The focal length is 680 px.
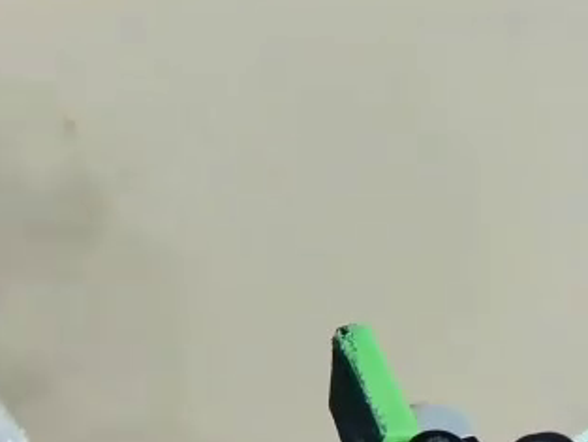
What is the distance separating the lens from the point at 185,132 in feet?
1.478

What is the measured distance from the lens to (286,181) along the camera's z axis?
47.4cm

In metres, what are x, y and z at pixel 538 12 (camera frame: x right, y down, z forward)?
(0.204, -0.164, 0.516)

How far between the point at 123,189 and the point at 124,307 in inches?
3.21

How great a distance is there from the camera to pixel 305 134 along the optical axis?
1.553 feet

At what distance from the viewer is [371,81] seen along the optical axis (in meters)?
0.482

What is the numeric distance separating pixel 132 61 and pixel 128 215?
0.104 metres

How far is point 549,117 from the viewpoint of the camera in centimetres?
52.8

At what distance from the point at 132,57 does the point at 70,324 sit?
0.612 ft

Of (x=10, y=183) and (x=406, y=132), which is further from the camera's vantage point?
(x=406, y=132)

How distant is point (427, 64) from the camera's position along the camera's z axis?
19.38 inches

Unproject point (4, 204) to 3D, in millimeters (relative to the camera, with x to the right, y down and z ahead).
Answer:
(-190, -10, 422)

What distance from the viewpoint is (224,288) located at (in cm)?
47.1

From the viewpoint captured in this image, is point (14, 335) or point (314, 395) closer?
point (14, 335)

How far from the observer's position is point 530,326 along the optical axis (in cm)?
54.8

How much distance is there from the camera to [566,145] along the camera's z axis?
1.759 feet

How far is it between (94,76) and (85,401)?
0.226 m

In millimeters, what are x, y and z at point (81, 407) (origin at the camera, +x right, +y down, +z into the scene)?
(-146, 134, 453)

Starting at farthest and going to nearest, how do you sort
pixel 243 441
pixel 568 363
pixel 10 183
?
pixel 568 363
pixel 243 441
pixel 10 183

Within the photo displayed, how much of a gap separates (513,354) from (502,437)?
76mm

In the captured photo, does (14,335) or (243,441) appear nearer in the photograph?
(14,335)

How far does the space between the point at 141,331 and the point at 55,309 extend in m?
0.062

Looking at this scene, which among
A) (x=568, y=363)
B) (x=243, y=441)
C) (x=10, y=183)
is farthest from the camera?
(x=568, y=363)
